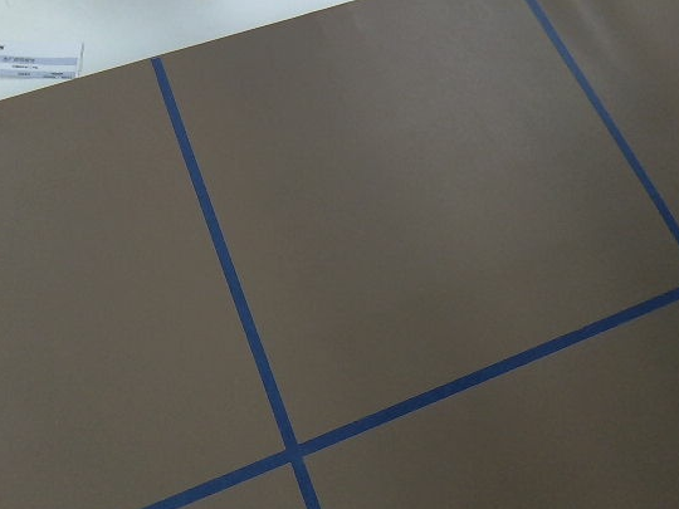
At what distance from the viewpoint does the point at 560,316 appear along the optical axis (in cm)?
52.4

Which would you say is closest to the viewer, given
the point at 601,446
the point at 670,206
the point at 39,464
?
the point at 39,464

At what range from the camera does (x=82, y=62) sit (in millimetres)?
680

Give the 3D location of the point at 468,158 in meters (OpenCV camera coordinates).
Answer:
(0.124, -0.092, 0.568)

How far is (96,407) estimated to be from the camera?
46.7cm

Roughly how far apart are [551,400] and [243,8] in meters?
0.573

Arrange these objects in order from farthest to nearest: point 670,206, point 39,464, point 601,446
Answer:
point 670,206
point 601,446
point 39,464

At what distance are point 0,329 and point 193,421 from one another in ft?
0.596

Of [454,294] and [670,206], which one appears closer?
[454,294]

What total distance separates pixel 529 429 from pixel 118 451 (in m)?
0.333

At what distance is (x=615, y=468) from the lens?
1.593 ft

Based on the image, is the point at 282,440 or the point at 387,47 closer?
the point at 282,440

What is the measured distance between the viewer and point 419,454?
0.477 meters

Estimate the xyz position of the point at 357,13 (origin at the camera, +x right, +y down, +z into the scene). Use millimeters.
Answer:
(19, -255, 613)

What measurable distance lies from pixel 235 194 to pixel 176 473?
0.799ft

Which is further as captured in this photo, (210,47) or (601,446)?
(210,47)

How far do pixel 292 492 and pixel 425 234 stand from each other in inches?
9.77

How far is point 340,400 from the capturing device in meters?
0.485

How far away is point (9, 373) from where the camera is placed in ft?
1.541

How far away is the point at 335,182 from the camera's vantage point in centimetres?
54.8

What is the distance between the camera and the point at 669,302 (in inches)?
21.12

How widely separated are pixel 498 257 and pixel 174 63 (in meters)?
0.368

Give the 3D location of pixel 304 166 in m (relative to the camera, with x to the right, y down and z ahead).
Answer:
(-0.033, -0.084, 0.551)
